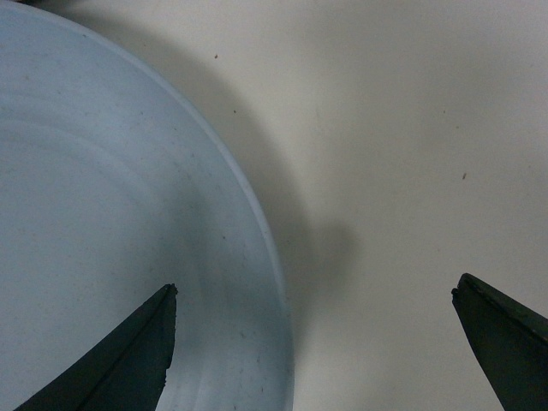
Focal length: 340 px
In this image, the depth of pixel column 10, row 223 is roughly 12.6 cm.
In camera coordinates, pixel column 20, row 288 has a depth of 12.4 cm.
As the crow flies, pixel column 20, row 288 to pixel column 112, row 374 is 7.9 cm.
